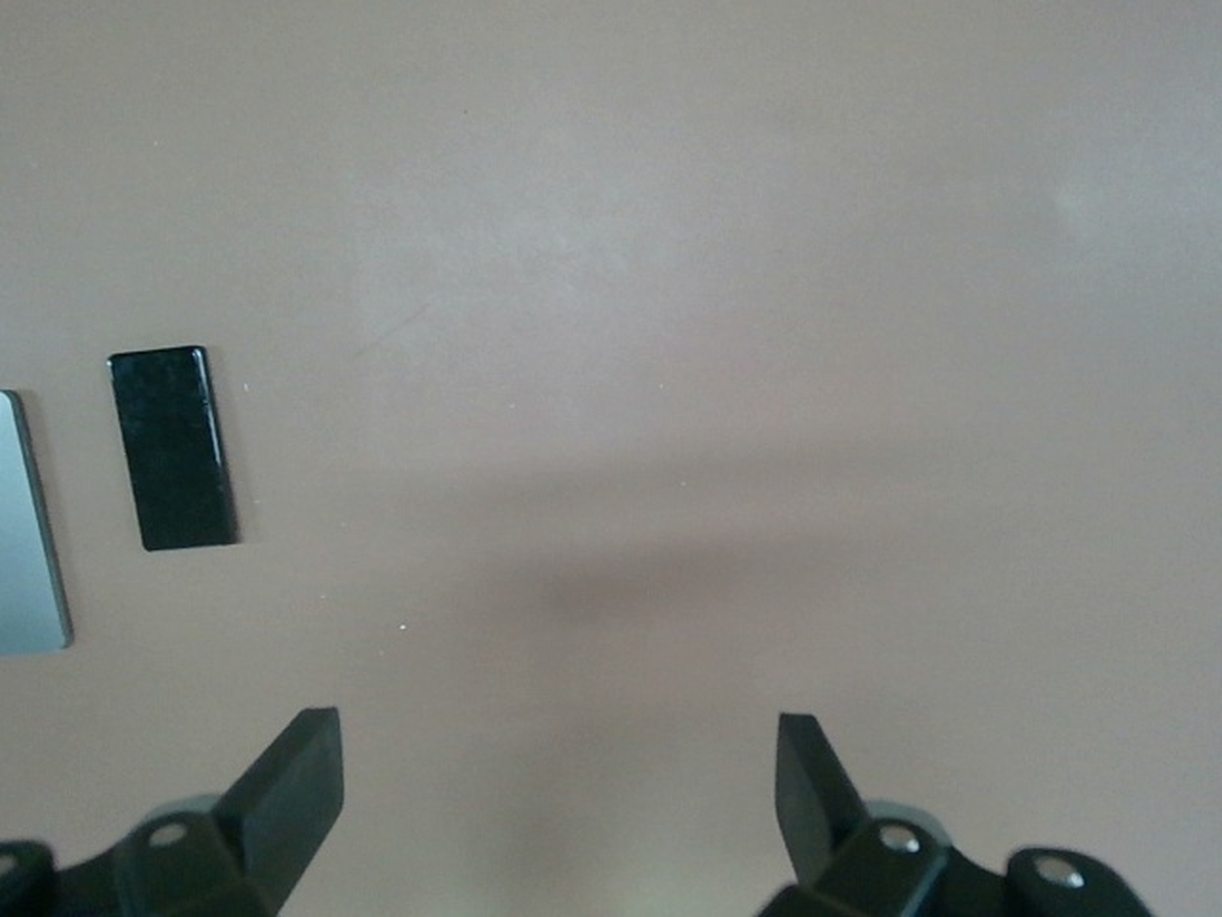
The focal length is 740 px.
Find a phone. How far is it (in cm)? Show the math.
Position in the image: (172, 447)
Edge pixels: (155, 350), (192, 548)
Size in the image = √((192 − 155)² + (548 − 350)²) = 201 px
Actual size ≈ 15.7 cm
Depth = focal length × actual size ÷ size in the image = 740 × 15.7 ÷ 201 = 57.8 cm
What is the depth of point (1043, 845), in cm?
66.0
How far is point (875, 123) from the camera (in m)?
0.556
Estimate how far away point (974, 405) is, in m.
0.593
